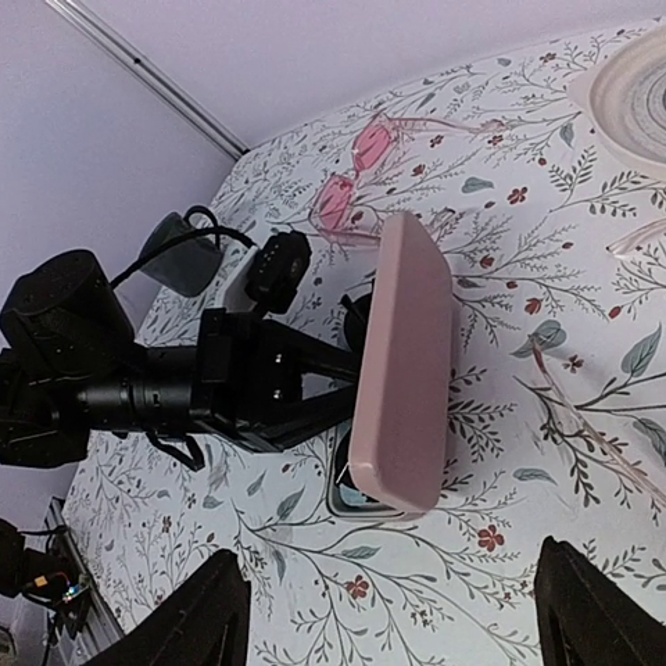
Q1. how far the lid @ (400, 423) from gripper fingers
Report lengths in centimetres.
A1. Approx. 11.7 cm.

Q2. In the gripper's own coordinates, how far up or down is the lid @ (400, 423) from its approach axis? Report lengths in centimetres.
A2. 4.0 cm down.

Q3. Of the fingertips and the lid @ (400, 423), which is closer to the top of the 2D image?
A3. The lid @ (400, 423).

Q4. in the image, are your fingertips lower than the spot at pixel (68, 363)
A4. Yes.

